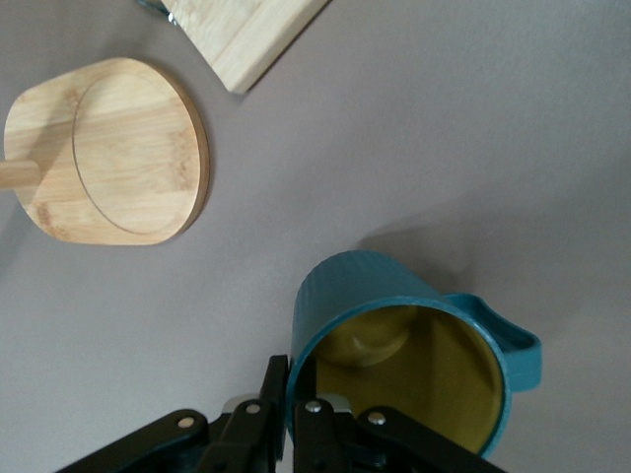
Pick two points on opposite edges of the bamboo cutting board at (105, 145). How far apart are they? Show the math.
Actual size ≈ 15.0 cm
Endpoints: (105, 61), (105, 243)
Apparent size = 243 − 61 = 182 px
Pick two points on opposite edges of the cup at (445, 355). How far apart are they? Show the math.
Actual size ≈ 10.7 cm
Endpoints: (292, 337), (540, 367)
Apparent size = √((540 − 292)² + (367 − 337)²) = 250 px
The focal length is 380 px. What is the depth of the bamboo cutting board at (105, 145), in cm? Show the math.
Depth = focal length × actual size / apparent size = 380 × 15.0 / 182 = 31.3 cm
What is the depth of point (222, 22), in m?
0.245
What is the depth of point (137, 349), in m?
0.361
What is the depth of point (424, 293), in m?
0.142
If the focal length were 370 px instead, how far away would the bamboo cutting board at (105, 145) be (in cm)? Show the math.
Depth = focal length × actual size / apparent size = 370 × 15.0 / 182 = 30.5 cm
